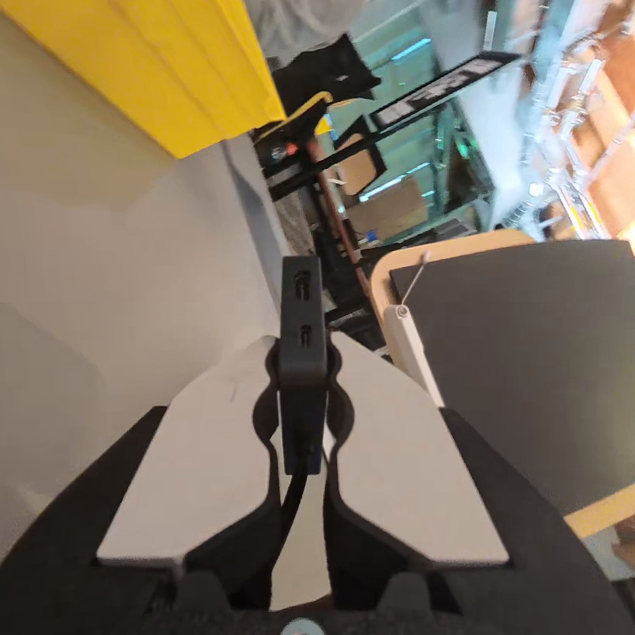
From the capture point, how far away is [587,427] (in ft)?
1.385

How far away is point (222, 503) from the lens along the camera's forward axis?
0.067m

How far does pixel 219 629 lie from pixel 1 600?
0.033 m

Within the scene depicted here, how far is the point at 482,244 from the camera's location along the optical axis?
483 mm

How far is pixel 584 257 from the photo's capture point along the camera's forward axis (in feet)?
1.775

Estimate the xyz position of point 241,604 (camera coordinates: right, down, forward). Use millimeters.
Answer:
(-38, 144, 177)

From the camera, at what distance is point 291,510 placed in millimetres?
112

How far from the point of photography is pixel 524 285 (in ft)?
1.562

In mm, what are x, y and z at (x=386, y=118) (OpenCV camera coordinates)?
(167, -467, 1058)

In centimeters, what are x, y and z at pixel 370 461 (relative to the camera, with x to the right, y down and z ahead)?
(1.1, 3.0, 7.7)

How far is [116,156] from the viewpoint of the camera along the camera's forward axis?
27.6 centimetres

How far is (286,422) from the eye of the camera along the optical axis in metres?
0.111

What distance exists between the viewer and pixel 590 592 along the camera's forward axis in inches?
2.15
